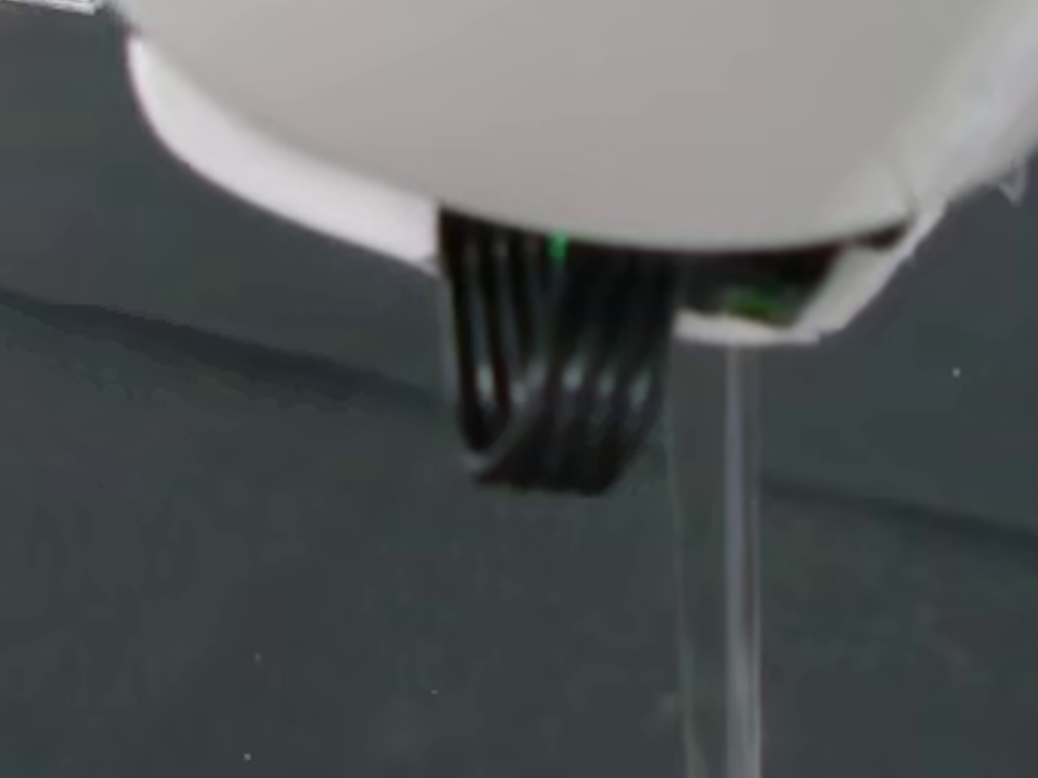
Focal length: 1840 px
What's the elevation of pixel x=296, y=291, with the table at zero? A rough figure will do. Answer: 0 cm
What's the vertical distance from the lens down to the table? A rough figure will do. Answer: 31 cm
